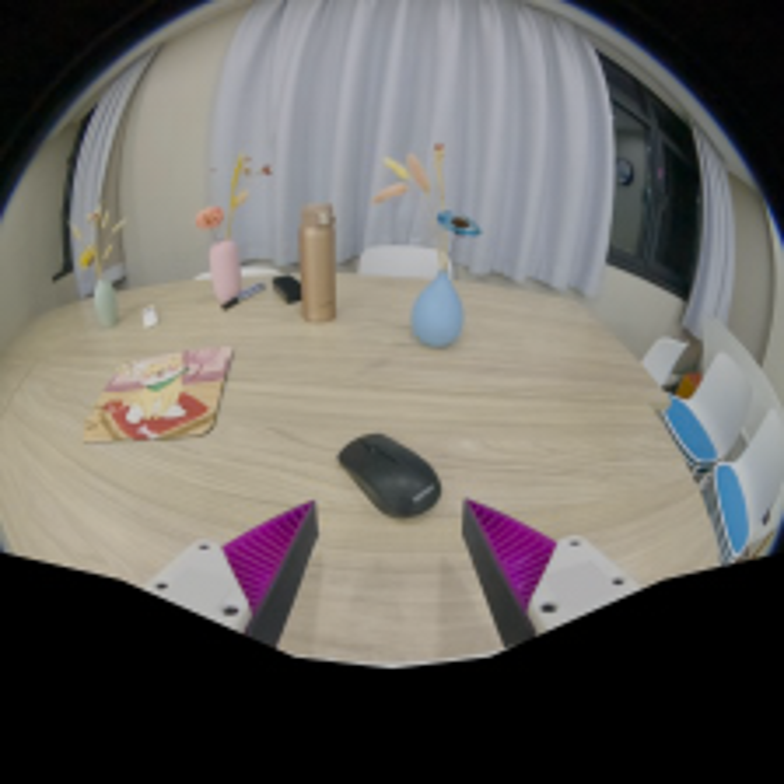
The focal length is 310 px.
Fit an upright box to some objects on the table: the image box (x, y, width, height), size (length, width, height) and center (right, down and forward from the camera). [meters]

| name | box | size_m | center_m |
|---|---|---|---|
| black computer mouse | [340, 434, 101, 84] | [0.097, 0.057, 0.030] | [-0.003, 0.079, 0.281] |

